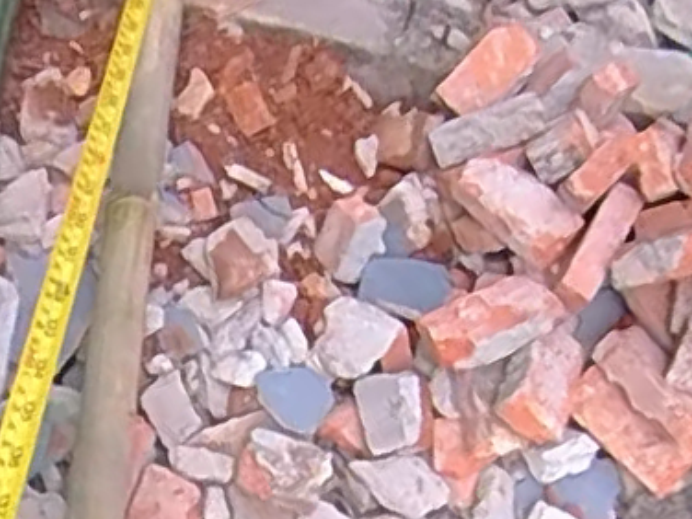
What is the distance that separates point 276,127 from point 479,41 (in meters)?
0.293

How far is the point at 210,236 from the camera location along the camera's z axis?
1331 mm

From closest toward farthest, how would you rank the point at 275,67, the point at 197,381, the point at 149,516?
1. the point at 149,516
2. the point at 197,381
3. the point at 275,67

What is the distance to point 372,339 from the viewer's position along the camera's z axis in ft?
4.211

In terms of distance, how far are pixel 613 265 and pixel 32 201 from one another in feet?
2.391

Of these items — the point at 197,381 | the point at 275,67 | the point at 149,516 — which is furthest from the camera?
the point at 275,67

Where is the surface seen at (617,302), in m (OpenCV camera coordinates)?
(0.331, 0.053, 1.288)

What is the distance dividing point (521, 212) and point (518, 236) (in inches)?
1.12

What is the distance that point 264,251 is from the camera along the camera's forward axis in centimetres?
131.3

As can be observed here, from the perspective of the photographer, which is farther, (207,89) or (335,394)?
(207,89)

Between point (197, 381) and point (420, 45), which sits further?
point (420, 45)

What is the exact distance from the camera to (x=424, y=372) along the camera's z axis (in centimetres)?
128.5

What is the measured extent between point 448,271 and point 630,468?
0.330 metres

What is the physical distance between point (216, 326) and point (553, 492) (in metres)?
0.459

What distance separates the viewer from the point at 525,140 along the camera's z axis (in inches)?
50.97

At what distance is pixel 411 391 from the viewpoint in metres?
1.225

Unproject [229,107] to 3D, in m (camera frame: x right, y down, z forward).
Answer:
(-0.158, -0.204, 1.403)

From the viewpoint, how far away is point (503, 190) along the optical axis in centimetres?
124.8

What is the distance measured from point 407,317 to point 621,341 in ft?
0.831

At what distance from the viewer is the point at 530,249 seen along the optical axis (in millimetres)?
1240

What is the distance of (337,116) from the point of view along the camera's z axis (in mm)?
1438

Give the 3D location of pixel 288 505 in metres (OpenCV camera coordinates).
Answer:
(-0.067, 0.283, 1.192)
